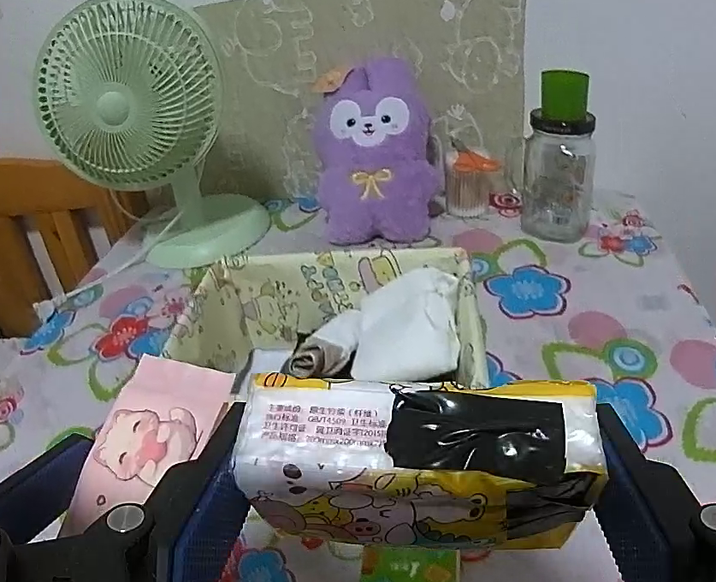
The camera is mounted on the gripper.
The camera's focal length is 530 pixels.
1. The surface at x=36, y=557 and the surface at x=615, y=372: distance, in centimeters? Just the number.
41.3
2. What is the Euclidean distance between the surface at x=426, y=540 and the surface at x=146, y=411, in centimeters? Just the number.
9.5
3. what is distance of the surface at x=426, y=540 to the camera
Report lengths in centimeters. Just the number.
10.9
